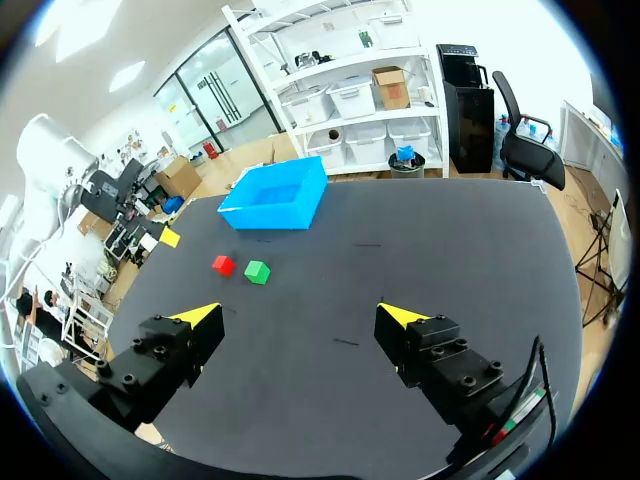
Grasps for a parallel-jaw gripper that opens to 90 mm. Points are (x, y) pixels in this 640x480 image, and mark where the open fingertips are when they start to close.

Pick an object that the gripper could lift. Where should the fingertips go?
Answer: [[250, 288], [267, 261]]

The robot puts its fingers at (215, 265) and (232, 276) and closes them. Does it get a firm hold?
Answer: Yes

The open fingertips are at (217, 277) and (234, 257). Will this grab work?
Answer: Yes

